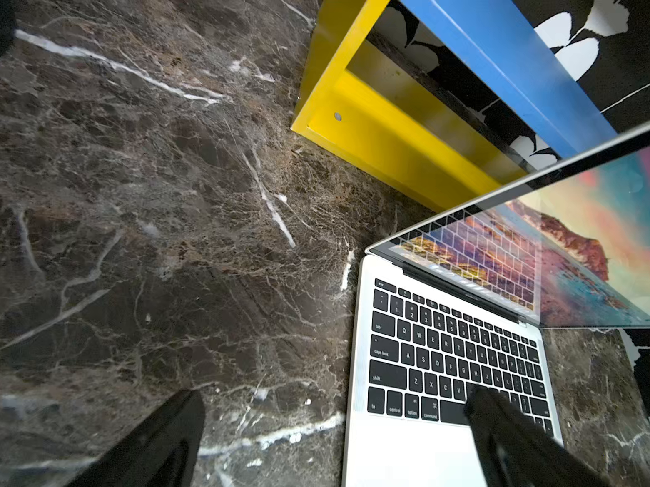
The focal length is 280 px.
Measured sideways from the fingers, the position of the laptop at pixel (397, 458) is 4.6 centimetres right.
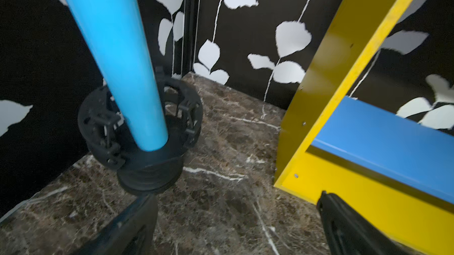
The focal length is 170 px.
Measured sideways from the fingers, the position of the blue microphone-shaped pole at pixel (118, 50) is 7.6 centimetres left.
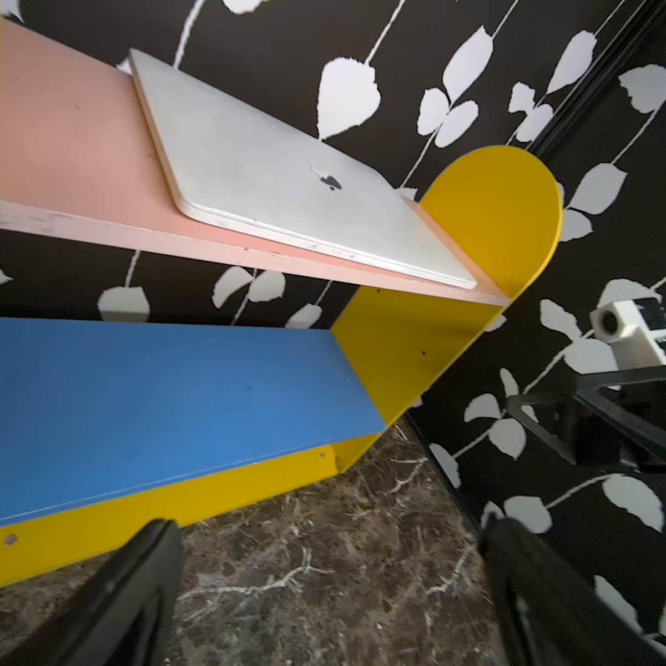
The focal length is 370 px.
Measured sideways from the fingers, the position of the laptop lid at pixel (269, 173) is 4.5 centimetres left.
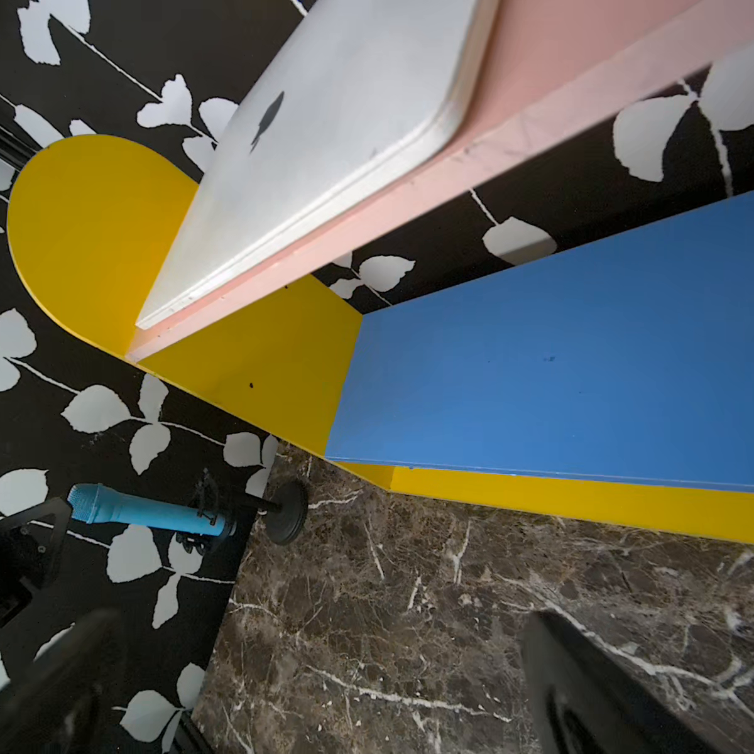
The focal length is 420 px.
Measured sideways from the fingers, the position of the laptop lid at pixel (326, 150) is 0.2 centimetres right.
